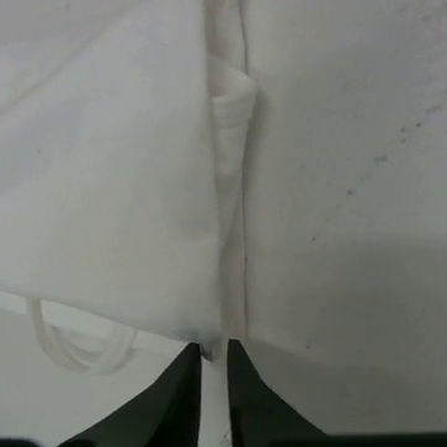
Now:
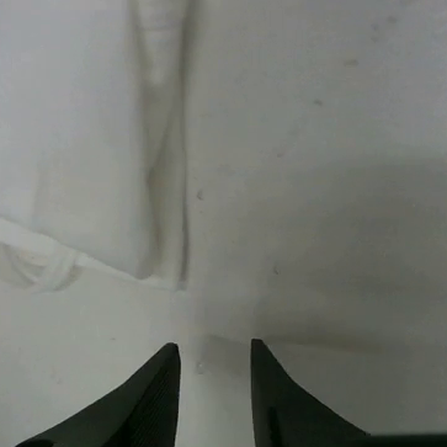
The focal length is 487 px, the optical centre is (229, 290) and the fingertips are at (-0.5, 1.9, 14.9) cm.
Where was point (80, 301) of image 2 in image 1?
[132, 383]
